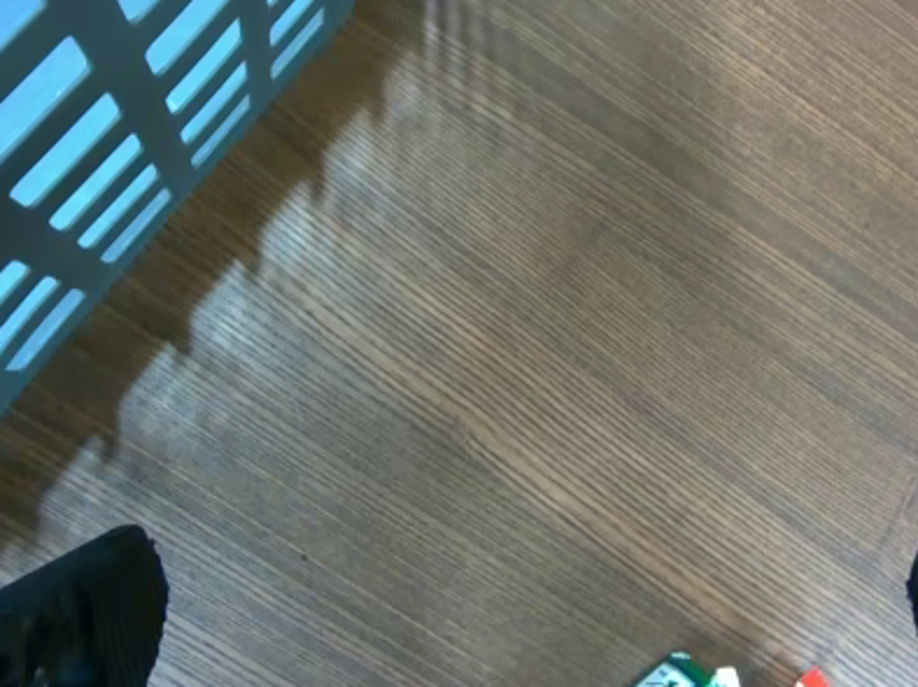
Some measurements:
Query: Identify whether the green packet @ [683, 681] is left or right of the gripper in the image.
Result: right
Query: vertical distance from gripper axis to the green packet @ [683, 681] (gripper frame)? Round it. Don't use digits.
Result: fifteen centimetres down
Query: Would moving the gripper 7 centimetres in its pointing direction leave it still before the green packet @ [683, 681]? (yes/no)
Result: yes
